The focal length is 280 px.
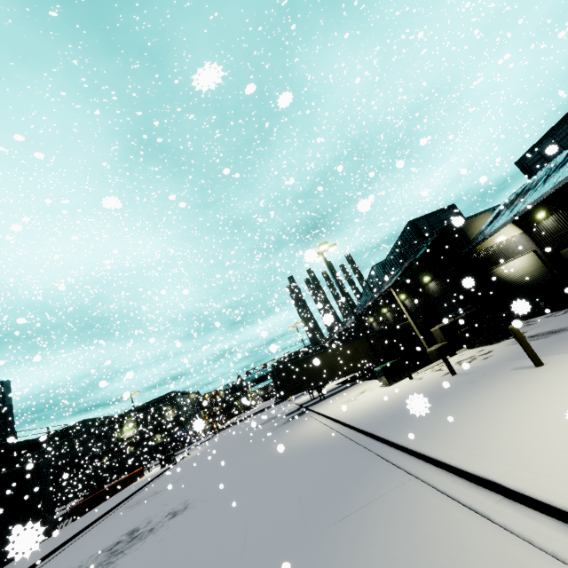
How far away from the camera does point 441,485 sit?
4797 mm

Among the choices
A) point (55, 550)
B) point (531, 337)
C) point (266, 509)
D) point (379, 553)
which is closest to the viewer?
point (379, 553)

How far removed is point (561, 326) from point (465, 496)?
11844mm

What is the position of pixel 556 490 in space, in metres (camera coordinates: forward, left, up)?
(3.24, -3.12, -2.36)

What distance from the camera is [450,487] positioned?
181 inches

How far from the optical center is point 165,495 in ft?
53.7

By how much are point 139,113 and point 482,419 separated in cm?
1336

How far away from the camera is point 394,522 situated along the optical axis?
4.54 meters

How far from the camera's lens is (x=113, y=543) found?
11.3m

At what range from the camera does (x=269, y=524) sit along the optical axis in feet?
21.4

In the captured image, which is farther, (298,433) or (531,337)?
(298,433)

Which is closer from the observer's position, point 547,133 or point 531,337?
point 531,337

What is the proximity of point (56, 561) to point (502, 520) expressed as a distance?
61.1 feet

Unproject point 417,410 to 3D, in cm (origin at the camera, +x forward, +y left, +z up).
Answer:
(148, -70, -66)

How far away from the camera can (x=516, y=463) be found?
4098 millimetres

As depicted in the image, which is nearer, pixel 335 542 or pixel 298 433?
pixel 335 542

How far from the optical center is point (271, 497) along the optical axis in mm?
8227

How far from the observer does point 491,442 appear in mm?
4980

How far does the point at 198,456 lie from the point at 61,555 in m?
17.3

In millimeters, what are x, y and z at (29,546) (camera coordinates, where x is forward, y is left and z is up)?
(1579, 1414, -1458)

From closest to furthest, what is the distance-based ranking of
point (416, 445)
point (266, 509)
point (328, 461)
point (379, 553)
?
1. point (379, 553)
2. point (416, 445)
3. point (266, 509)
4. point (328, 461)

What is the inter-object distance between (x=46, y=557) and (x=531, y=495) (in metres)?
20.9

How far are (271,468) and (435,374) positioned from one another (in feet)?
27.9
